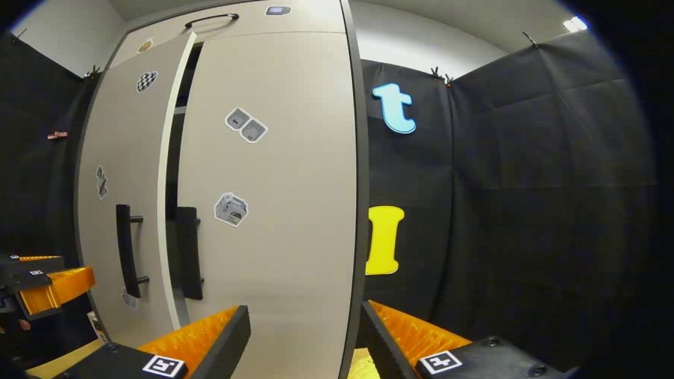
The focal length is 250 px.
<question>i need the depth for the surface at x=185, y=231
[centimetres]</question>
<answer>23.1 cm</answer>
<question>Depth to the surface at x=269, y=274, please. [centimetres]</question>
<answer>28.0 cm</answer>
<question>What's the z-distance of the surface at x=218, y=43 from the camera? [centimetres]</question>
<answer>28.8 cm</answer>
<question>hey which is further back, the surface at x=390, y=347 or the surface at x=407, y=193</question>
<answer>the surface at x=407, y=193</answer>
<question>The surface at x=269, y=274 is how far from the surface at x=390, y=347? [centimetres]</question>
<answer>23.0 cm</answer>
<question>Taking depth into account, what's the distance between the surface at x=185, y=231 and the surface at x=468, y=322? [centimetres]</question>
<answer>113.3 cm</answer>
